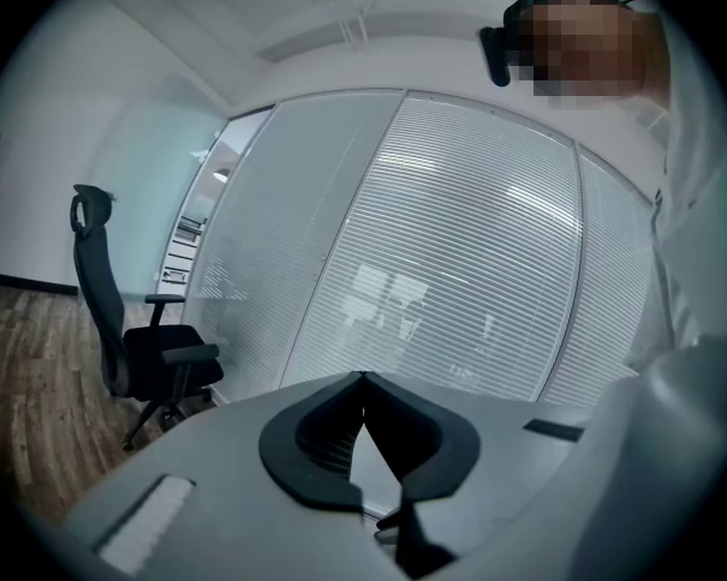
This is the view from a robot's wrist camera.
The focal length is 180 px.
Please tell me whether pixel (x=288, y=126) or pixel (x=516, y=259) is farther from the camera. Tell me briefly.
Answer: Of pixel (x=288, y=126) and pixel (x=516, y=259), the more remote from the camera is pixel (x=288, y=126).
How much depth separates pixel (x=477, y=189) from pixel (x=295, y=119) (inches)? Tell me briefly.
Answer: The depth of pixel (x=295, y=119) exceeds that of pixel (x=477, y=189) by 14 inches.
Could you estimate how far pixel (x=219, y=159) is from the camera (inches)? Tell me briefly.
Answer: Pixel (x=219, y=159) is at a depth of 59 inches.
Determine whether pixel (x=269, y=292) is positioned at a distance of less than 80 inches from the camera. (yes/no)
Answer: Yes.
